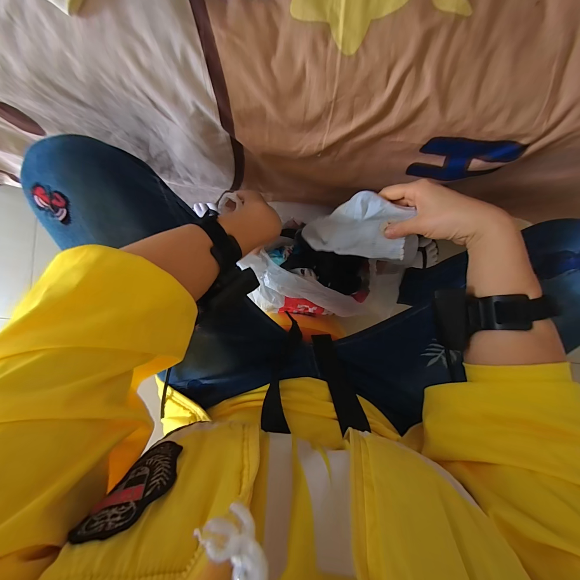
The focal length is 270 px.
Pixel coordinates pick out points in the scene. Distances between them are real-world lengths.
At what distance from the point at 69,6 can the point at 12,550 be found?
0.380 m

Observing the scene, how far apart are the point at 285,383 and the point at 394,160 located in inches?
12.53

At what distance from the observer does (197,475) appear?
173mm

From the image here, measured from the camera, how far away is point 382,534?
0.482 feet

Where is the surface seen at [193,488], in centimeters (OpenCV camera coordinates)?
(-5.9, 12.2, 16.5)

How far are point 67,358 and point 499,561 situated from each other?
0.286m

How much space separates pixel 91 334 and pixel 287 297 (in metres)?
0.395

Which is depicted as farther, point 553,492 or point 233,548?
point 553,492

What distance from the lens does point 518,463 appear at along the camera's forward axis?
0.750ft

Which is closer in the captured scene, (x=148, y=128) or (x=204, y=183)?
(x=148, y=128)

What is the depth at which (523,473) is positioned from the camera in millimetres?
223

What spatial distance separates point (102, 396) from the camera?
0.179m

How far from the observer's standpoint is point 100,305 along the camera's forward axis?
0.198 meters

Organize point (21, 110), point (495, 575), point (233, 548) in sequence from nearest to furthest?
point (233, 548) → point (495, 575) → point (21, 110)

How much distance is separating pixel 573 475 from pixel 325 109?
389mm

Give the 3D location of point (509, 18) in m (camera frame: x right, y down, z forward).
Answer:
(0.203, -0.251, 0.248)

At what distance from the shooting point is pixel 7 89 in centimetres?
27.2

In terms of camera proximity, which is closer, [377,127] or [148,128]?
[377,127]

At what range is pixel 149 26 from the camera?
0.790 ft

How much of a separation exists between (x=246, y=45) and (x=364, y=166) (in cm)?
19.2

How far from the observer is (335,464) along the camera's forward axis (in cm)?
20.0

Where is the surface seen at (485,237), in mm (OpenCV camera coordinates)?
(207, -55, 283)

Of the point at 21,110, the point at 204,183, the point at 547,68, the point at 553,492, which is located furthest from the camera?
the point at 204,183
